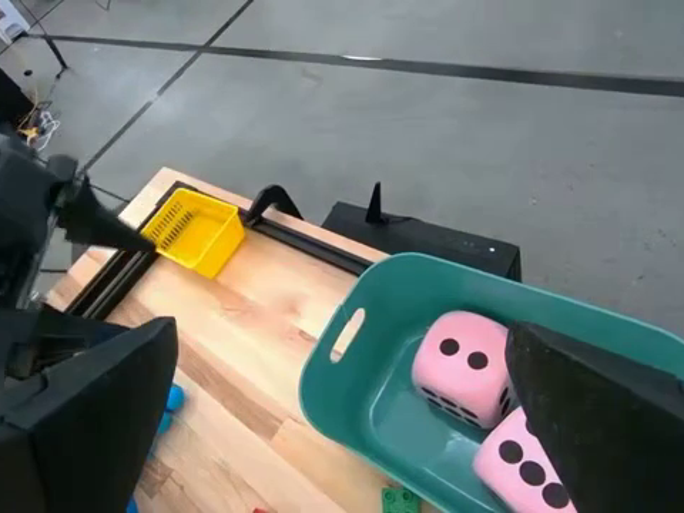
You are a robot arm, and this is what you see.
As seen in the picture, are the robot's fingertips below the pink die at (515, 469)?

no

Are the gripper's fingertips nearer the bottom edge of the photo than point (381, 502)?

no

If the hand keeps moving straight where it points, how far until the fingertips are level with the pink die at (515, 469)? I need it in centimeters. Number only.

17.2

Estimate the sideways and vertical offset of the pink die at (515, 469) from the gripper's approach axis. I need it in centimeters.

right: 15.0, then down: 21.4

